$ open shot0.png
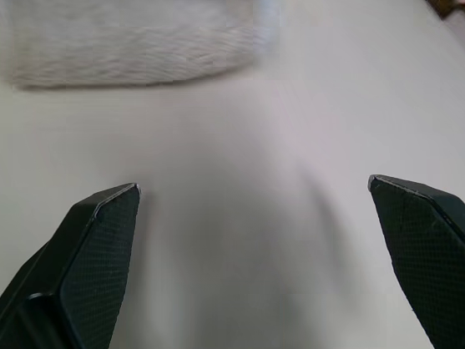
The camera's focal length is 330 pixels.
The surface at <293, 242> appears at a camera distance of 14.4 centimetres.
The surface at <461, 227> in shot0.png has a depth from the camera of 6.8 centimetres.
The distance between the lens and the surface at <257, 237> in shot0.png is 13.6 centimetres.
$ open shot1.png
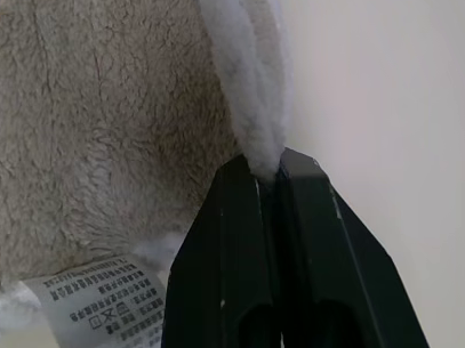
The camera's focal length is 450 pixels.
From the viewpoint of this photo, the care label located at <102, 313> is 8.6 centimetres away.
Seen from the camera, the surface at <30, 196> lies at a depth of 8.6 centimetres.
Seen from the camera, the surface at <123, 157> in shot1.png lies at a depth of 9.5 centimetres.
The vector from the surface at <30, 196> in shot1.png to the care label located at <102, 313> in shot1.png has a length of 2.6 centimetres.
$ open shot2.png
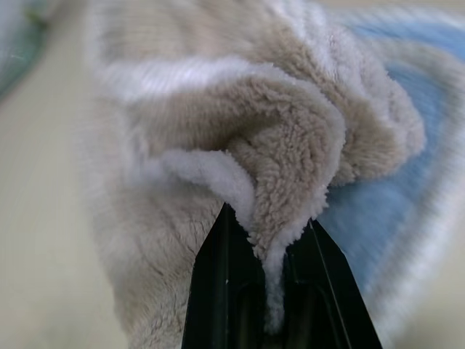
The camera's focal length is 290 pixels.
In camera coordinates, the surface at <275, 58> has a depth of 7.6 centimetres.
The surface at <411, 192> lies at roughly 8.3 centimetres from the camera.
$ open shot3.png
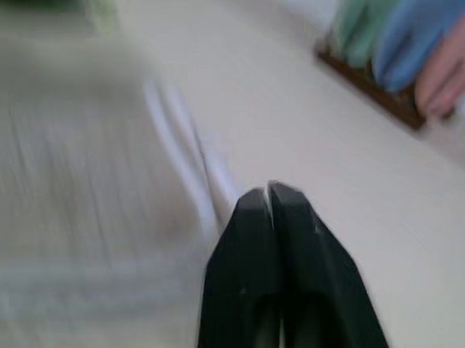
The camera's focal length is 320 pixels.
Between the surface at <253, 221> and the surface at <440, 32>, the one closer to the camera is the surface at <253, 221>.
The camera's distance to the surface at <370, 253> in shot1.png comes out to 6.7 centimetres.
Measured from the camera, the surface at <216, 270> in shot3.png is 6.2 centimetres away.
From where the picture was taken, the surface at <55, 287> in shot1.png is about 8.5 centimetres away.
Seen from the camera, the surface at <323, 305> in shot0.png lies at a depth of 13.1 centimetres.
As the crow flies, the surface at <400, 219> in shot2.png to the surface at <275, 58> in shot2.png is 5.8 centimetres.
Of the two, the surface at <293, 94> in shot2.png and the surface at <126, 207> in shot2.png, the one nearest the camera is the surface at <293, 94> in shot2.png.
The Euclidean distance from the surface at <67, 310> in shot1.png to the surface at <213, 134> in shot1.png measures 4.6 centimetres.
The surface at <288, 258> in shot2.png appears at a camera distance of 6.1 centimetres.
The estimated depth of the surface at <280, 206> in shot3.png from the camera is 7.6 centimetres.
